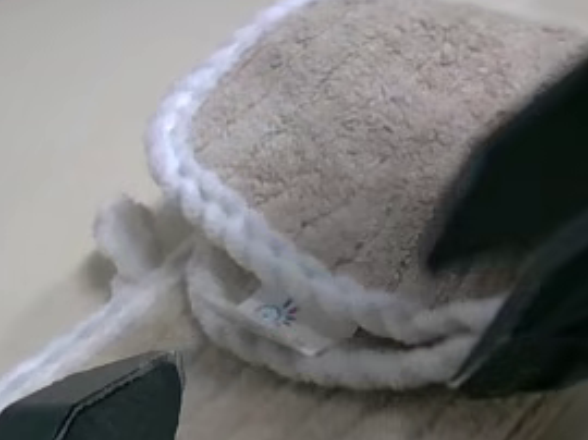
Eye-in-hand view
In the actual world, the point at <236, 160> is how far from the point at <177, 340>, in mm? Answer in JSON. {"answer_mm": 45}
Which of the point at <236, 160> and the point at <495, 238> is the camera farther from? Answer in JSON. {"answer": "point at <236, 160>"}
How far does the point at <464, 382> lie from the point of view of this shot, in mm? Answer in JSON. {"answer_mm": 155}
